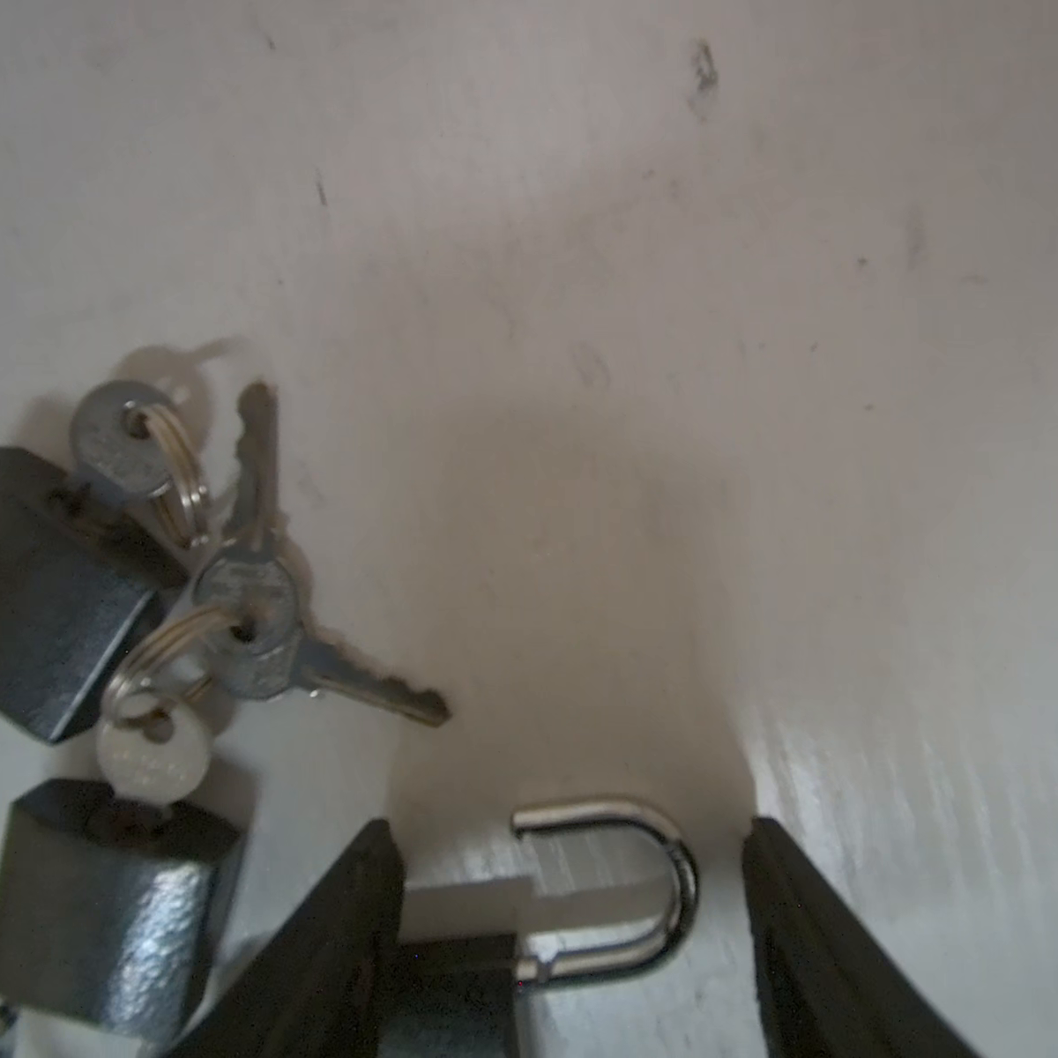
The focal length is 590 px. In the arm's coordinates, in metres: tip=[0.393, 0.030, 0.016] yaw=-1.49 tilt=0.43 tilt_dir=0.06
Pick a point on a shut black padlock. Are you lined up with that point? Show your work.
Shut black padlock: pixel (99, 906)
Going straight down, the gripper lands at: (566, 842)
Gap right in the picture ≈ -0.069 m
Gap up in the picture ≈ -0.003 m
Picture right, in the arm's axes = (cos(yaw), sin(yaw)) = (cos(-1.49), sin(-1.49)) = (0.081, -0.997)
Picture up, in the arm's axes = (-sin(yaw), cos(yaw)) = (0.997, 0.081)
Move = gap right * picture right + gap up * picture up = -0.069 * (0.081, -0.997) + (-0.003) * (0.997, 0.081) = (-0.009, 0.069) m
Target = tip + move = (0.393, 0.030) + (-0.009, 0.069) = (0.384, 0.099) m
Length of the move = sqrt((-0.009)^2 + 0.069^2) = 0.070 m
Lined up (within 0.02 m)? 0.070 >= 0.02, so no
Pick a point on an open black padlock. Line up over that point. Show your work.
Open black padlock: pixel (17, 596)
Going straight down, the gripper lands at: (566, 842)
Gap right in the picture ≈ -0.077 m
Gap up in the picture ≈ 0.040 m
Picture right, in the arm's axes = (cos(yaw), sin(yaw)) = (cos(-1.49), sin(-1.49)) = (0.081, -0.997)
Picture up, in the arm's axes = (-sin(yaw), cos(yaw)) = (0.997, 0.081)
Move = gap right * picture right + gap up * picture up = -0.077 * (0.081, -0.997) + 0.040 * (0.997, 0.081) = (0.034, 0.080) m
Target = tip + move = (0.393, 0.030) + (0.034, 0.080) = (0.427, 0.110) m
Length of the move = sqrt(0.034^2 + 0.080^2) = 0.087 m
Lined up before the move (within 0.02 m)? 0.087 >= 0.02, so no
